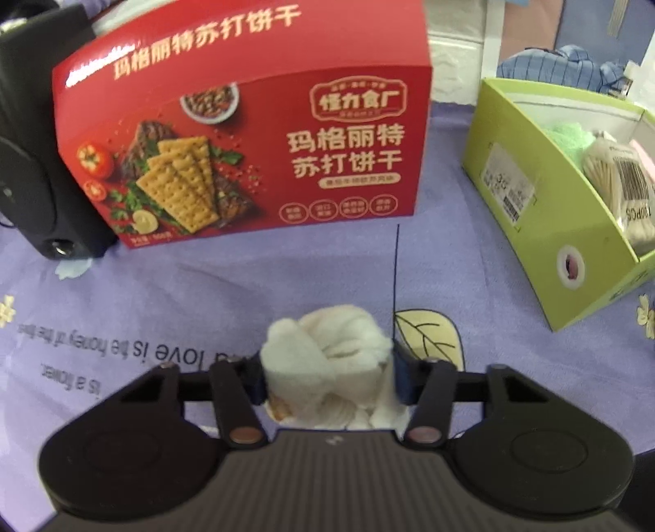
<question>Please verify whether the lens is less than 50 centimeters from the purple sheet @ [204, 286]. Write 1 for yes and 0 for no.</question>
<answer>1</answer>
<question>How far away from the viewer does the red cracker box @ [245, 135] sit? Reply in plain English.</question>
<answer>I'd estimate 14.5 centimeters.</answer>
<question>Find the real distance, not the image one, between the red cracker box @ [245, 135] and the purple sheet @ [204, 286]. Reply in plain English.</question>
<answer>Straight line: 9.8 centimeters.</answer>
